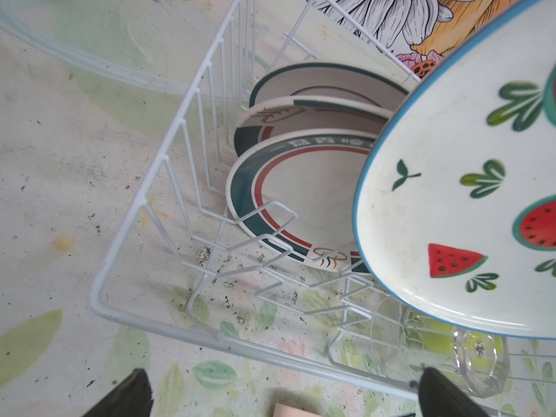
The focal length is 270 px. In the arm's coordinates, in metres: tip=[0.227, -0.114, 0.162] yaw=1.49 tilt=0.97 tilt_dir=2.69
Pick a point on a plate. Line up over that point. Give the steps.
Plate: pixel (520, 217)
Going straight down, the gripper lands at: (190, 372)
Error right in the picture: about 0.119 m
Error up in the picture: about 0.072 m
Picture right, in the arm's axes = (cos(yaw), sin(yaw)) = (cos(1.49), sin(1.49)) = (0.081, 0.997)
Picture up, in the arm's axes = (-sin(yaw), cos(yaw)) = (-0.997, 0.081)
Move = error right * picture right + error up * picture up = 0.119 * (0.081, 0.997) + 0.072 * (-0.997, 0.081) = (-0.062, 0.124) m
Goal = tip + move = (0.227, -0.114) + (-0.062, 0.124) = (0.165, 0.010) m
Distance to move = sqrt((-0.062)^2 + 0.124^2) = 0.139 m
Lined up already (within 0.02 m)? 0.139 >= 0.02, so no
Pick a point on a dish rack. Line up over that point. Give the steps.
Dish rack: pixel (202, 241)
Going straight down, the gripper lands at: (190, 372)
Error right in the picture: about -0.003 m
Error up in the picture: about 0.103 m
Picture right, in the arm's axes = (cos(yaw), sin(yaw)) = (cos(1.49), sin(1.49)) = (0.081, 0.997)
Picture up, in the arm's axes = (-sin(yaw), cos(yaw)) = (-0.997, 0.081)
Move = error right * picture right + error up * picture up = -0.003 * (0.081, 0.997) + 0.103 * (-0.997, 0.081) = (-0.103, 0.005) m
Goal = tip + move = (0.227, -0.114) + (-0.103, 0.005) = (0.124, -0.109) m
Distance to move = sqrt((-0.103)^2 + 0.005^2) = 0.103 m
Lined up already (within 0.02 m)? 0.103 >= 0.02, so no
